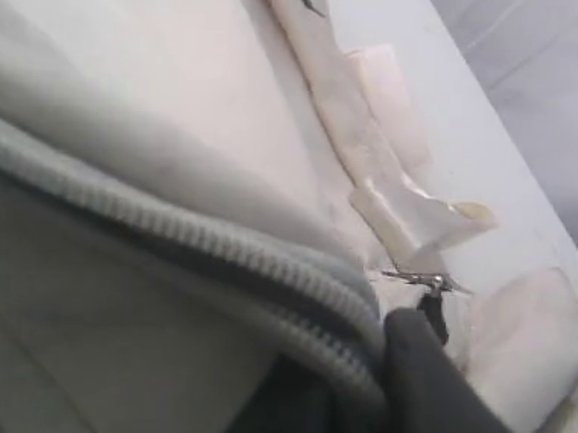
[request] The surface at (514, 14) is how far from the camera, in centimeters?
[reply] 66.8 cm.
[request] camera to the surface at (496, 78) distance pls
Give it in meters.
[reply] About 0.697 m.
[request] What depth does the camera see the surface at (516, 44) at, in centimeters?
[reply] 67.3 cm.
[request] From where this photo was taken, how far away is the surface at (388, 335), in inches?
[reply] Roughly 4.2 in.
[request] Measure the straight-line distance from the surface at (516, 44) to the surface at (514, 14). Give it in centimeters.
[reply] About 2.8 cm.
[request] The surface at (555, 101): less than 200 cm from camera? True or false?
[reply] true
